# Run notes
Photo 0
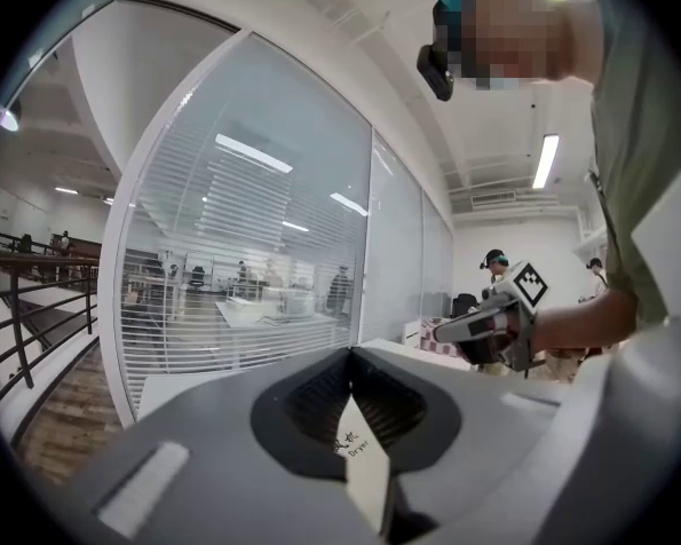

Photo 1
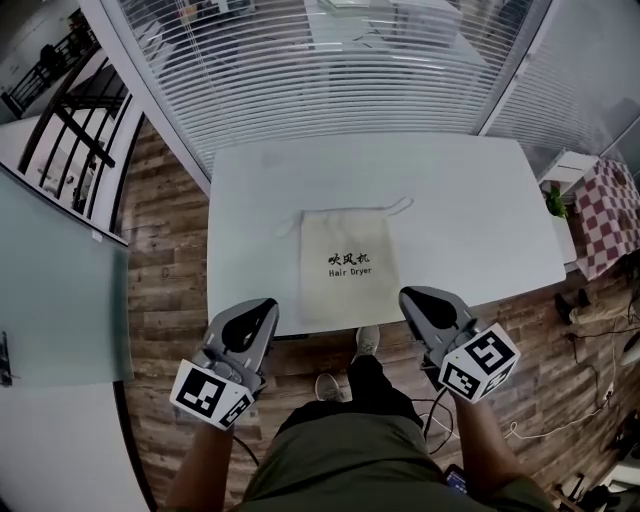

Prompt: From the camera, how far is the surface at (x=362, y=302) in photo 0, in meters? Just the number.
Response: 1.01

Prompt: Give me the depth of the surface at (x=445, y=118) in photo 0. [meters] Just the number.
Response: 1.61

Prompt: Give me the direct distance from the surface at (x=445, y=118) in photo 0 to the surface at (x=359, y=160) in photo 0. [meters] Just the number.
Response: 1.96

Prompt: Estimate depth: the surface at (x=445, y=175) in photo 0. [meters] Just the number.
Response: 2.82

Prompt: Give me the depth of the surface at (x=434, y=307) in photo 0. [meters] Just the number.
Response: 2.24

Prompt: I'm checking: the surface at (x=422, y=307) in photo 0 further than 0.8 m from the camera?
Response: yes

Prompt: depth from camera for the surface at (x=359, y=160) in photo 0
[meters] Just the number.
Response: 1.00

